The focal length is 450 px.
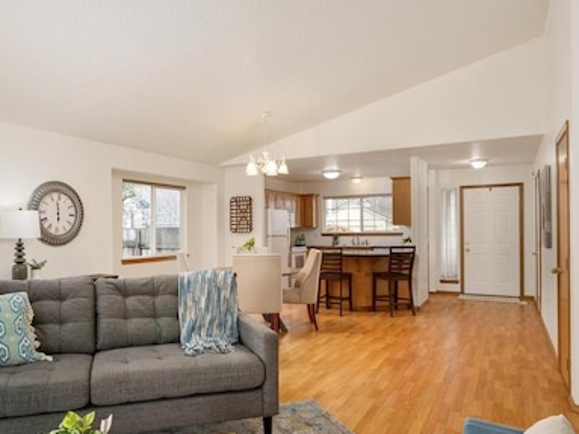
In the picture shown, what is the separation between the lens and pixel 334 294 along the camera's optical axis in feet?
23.3

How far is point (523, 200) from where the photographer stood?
8012 millimetres

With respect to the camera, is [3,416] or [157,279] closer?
[3,416]

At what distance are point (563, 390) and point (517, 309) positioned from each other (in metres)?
3.75

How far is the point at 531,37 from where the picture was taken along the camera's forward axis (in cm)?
526

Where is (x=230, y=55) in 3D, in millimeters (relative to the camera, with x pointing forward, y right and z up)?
(4050, -551, 1457)

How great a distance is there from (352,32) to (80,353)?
136 inches

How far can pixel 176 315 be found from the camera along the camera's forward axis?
2962mm

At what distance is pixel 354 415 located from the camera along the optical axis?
3019 millimetres

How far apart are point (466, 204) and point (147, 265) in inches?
223

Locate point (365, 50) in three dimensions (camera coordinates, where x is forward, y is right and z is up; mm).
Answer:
(4546, 710, 1620)

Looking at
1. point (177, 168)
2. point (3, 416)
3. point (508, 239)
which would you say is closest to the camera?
point (3, 416)

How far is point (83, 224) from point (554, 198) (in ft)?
15.7

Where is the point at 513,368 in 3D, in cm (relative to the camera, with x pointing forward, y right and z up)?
(420, 196, -135)

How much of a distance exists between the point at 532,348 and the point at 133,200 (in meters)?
5.15

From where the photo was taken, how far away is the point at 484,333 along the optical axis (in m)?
5.53

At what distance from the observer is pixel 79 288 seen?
281cm

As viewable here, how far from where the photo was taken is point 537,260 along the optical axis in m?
6.76

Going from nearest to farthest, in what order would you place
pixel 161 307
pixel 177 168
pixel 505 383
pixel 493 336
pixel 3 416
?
pixel 3 416, pixel 161 307, pixel 505 383, pixel 493 336, pixel 177 168

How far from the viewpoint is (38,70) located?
3.50 metres

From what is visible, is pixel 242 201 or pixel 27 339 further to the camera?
pixel 242 201

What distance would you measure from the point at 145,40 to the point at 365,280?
4.71m
